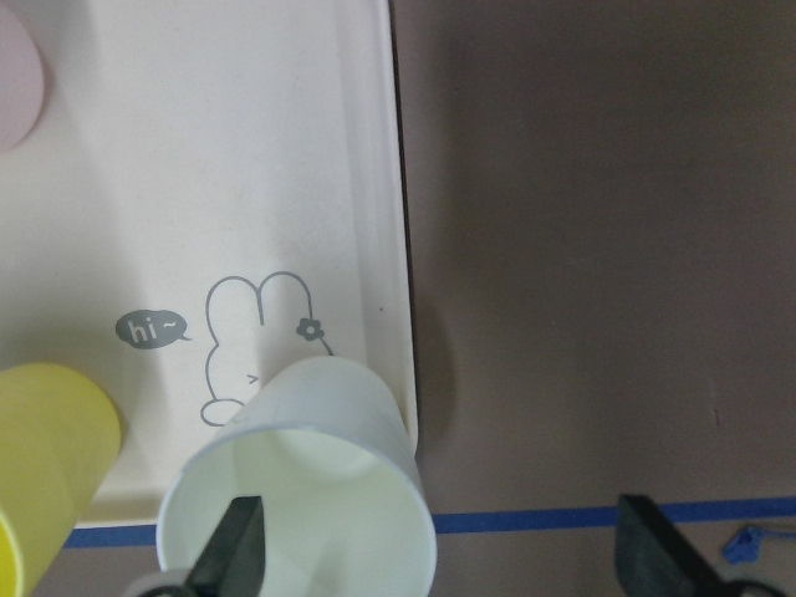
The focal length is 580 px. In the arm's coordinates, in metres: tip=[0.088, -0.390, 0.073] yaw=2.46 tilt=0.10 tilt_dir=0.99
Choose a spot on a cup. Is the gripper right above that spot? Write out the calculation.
Cup: pixel (319, 444)
Where the gripper would land: (430, 398)
Error right in the picture ≈ -0.047 m
Error up in the picture ≈ -0.020 m
Picture right, in the arm's axes = (cos(yaw), sin(yaw)) = (cos(2.46), sin(2.46)) = (-0.777, 0.630)
Picture up, in the arm's axes = (-sin(yaw), cos(yaw)) = (-0.630, -0.777)
Move = error right × picture right + error up × picture up = -0.047 × (-0.777, 0.630) + (-0.020) × (-0.630, -0.777) = (0.049, -0.014) m
New position = tip + move = (0.088, -0.390) + (0.049, -0.014) = (0.137, -0.404) m
Length of the move = √(0.049² + (-0.014)²) = 0.051 m
Lined up (within 0.02 m)? 0.051 ≥ 0.02, so no
